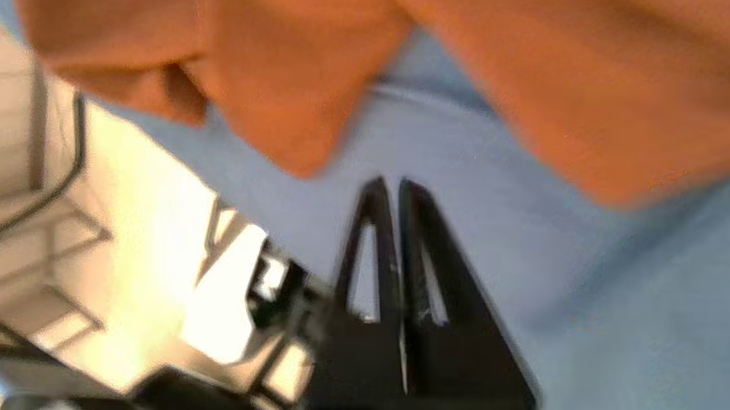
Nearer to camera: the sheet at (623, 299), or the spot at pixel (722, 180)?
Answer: spot at pixel (722, 180)
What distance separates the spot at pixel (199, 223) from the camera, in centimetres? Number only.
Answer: 126.1
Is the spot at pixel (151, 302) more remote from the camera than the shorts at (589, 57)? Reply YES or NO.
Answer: YES
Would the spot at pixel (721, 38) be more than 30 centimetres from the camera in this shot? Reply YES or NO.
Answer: NO
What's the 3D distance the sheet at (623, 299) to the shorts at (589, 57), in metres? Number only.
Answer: 0.120
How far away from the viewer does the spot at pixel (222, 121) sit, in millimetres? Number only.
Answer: 286
